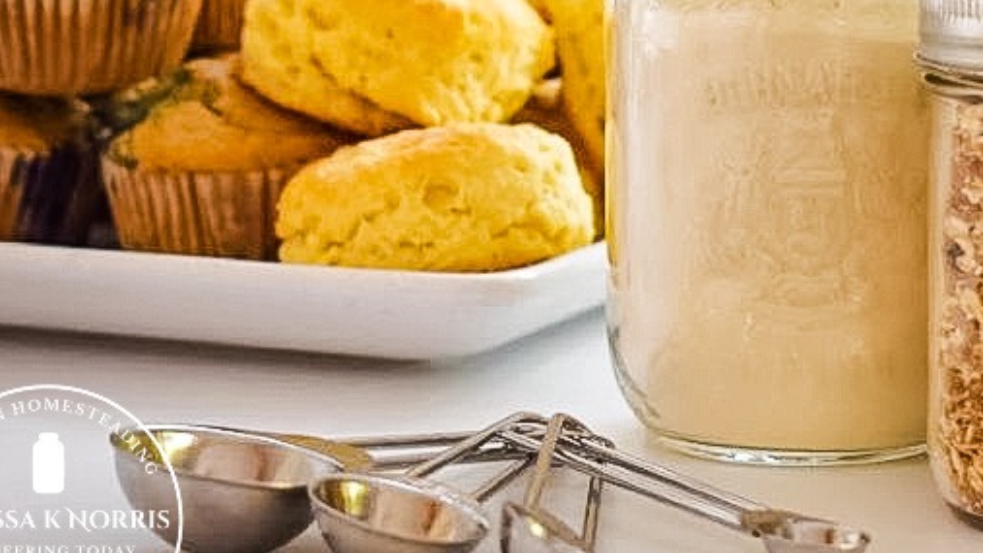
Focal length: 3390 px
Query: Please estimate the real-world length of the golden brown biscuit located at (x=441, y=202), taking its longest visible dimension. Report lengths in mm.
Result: 70
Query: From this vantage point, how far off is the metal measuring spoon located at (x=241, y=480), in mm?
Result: 626
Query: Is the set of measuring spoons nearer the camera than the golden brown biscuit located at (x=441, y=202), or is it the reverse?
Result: set of measuring spoons
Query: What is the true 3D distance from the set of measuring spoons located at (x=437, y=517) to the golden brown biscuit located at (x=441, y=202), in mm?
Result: 171
